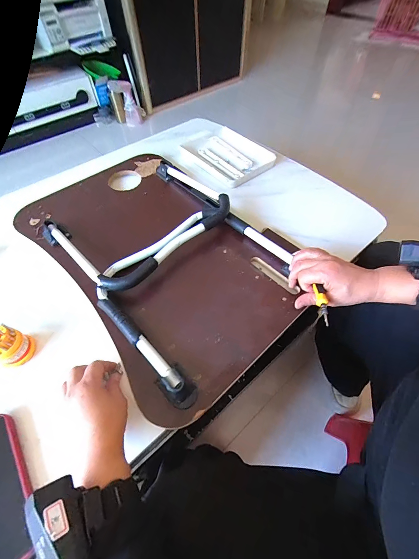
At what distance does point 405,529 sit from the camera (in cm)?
17.6

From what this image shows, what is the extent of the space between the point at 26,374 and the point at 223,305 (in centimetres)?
32.8

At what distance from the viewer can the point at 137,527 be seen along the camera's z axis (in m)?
0.228

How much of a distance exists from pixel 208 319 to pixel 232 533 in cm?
26.0

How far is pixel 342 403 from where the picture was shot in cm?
74.2

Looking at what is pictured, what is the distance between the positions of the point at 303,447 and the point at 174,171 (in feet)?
2.680

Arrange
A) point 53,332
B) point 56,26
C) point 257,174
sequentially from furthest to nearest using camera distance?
point 56,26, point 257,174, point 53,332

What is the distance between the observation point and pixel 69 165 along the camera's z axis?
5.547 feet

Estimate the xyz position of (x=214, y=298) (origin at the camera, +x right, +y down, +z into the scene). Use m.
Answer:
(0.010, 0.034, 0.452)

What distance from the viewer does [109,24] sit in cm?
163.4

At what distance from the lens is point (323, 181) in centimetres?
64.0

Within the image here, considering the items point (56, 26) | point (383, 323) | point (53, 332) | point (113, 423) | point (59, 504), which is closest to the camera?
point (59, 504)

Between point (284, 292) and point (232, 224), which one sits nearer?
point (284, 292)

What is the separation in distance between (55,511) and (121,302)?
0.963ft

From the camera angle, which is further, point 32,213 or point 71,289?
point 32,213

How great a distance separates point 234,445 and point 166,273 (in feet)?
1.817

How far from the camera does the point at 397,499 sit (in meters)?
0.190

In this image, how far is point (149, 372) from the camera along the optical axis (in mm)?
380

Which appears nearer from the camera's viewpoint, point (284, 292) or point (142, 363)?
point (142, 363)

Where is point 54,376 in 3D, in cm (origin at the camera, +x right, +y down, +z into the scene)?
(-24.0, 15.0, 39.5)

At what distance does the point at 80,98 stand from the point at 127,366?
2.129 m

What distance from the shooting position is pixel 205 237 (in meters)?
0.522

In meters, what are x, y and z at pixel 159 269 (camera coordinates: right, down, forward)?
(-0.097, -0.020, 0.490)
